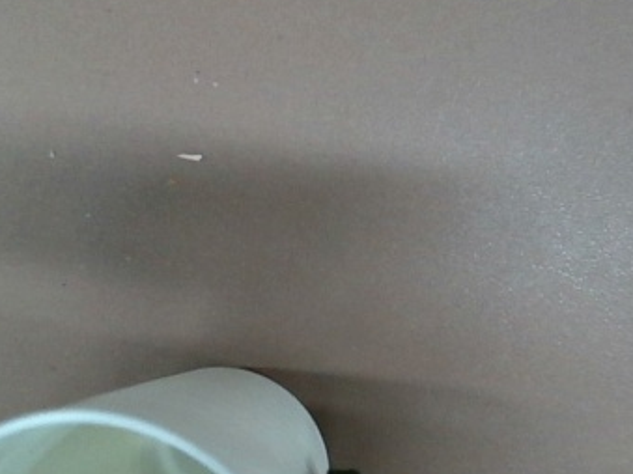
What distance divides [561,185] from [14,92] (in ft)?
0.489

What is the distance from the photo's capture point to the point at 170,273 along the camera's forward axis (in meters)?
0.197

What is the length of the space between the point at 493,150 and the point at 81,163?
0.363 ft

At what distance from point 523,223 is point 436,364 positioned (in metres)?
0.044

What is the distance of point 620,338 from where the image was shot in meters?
0.185

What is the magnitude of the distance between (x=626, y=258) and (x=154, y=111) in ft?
0.430

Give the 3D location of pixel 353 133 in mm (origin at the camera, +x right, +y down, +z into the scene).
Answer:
(10, -27, 191)

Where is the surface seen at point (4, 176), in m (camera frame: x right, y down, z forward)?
(-0.085, -0.017, 0.201)

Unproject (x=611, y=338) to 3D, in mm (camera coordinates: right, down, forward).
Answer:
(78, 27, 186)

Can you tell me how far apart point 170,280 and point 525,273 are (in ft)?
0.310

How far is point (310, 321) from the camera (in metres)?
0.193

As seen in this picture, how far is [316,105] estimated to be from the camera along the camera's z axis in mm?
192

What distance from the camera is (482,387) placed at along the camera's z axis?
189mm

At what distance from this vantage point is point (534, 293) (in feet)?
0.615

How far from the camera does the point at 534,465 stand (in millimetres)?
188

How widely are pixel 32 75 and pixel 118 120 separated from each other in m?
0.027

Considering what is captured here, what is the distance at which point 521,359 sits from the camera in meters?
0.188

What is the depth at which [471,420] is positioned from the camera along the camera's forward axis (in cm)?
19.0
